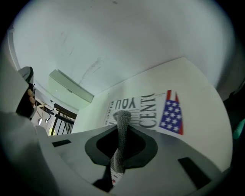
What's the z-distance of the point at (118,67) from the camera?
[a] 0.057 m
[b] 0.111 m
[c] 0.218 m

c

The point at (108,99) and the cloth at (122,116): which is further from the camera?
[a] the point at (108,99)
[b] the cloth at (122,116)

a

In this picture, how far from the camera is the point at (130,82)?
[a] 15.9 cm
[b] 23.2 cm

b

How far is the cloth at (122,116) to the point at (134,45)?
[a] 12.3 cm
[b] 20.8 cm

b

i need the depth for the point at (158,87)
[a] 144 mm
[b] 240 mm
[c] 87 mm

a

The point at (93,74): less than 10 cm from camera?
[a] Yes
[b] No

b

